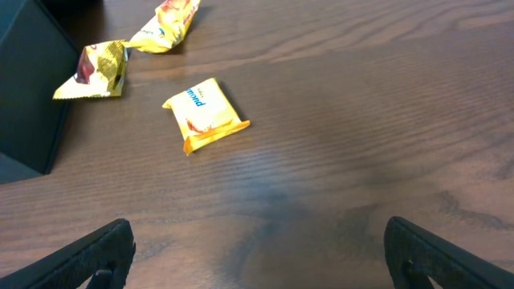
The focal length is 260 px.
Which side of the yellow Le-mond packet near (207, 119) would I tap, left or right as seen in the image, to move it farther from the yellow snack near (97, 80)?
left
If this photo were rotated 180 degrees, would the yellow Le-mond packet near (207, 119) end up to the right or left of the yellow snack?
left
